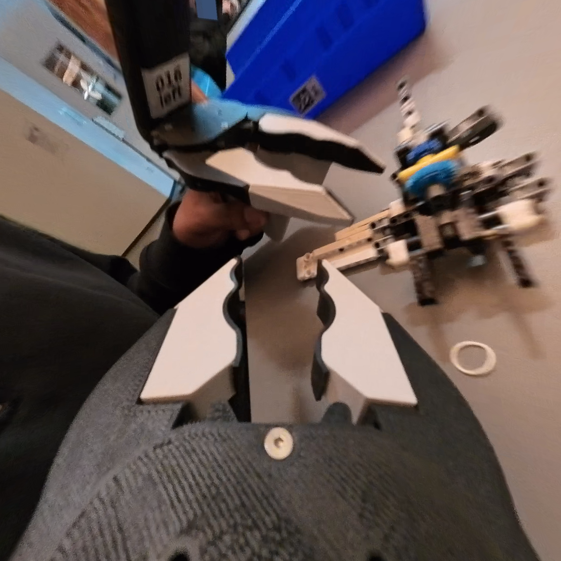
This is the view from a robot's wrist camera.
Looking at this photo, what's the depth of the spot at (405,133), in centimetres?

14.7 cm

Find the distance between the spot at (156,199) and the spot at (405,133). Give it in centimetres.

441.2 cm

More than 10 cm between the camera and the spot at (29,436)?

Yes

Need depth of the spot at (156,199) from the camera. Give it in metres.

3.828 m

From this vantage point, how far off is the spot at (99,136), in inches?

133.0 in

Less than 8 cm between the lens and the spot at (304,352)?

No

